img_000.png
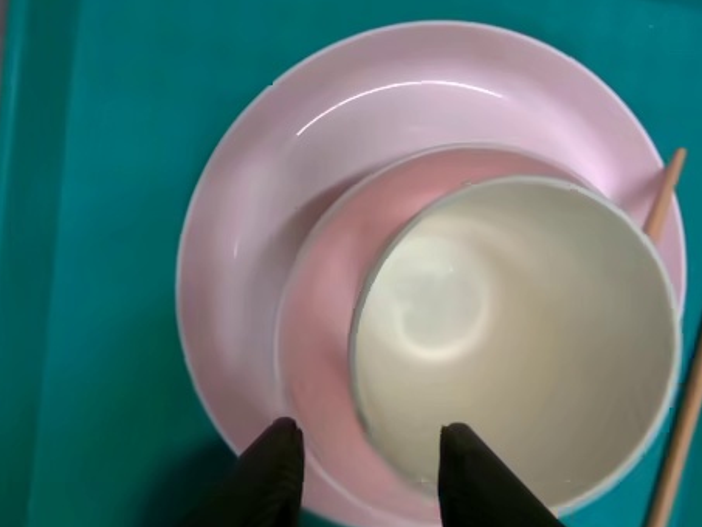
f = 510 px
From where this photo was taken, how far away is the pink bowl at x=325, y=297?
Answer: ~160 millimetres
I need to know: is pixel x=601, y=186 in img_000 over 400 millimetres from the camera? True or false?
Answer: false
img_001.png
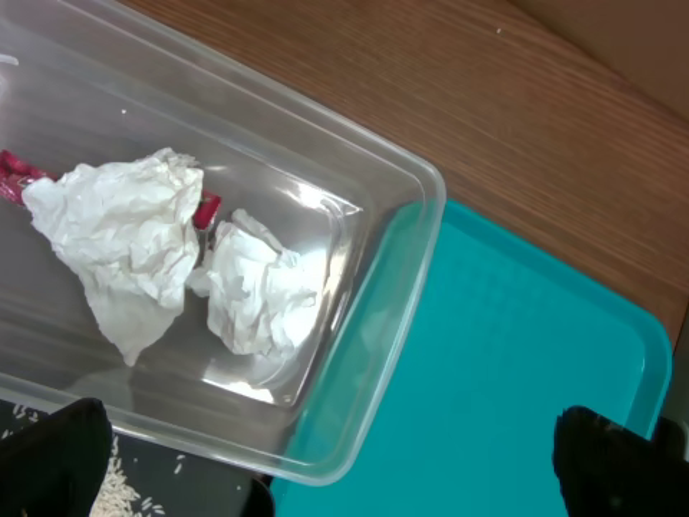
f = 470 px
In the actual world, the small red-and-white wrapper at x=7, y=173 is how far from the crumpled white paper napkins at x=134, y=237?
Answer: ~77 millimetres
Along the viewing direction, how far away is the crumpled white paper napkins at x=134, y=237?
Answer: ~273 millimetres
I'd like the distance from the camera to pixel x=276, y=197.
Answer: ~339 millimetres
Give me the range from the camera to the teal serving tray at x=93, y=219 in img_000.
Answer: ~189 millimetres
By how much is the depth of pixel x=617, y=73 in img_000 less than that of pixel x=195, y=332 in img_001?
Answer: 122 millimetres
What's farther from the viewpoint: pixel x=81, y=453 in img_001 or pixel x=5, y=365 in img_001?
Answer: pixel x=5, y=365 in img_001
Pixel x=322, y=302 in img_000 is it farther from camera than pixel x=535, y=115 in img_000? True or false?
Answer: false
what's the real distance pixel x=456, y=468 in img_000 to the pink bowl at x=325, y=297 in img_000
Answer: ~88 millimetres
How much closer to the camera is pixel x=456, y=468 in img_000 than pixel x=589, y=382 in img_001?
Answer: 342 millimetres
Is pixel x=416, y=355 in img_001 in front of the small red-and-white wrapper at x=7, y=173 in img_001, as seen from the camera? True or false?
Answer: false
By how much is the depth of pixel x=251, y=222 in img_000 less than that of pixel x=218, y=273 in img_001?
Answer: 102 millimetres
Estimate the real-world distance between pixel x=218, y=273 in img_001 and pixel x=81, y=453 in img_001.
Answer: ~205 millimetres
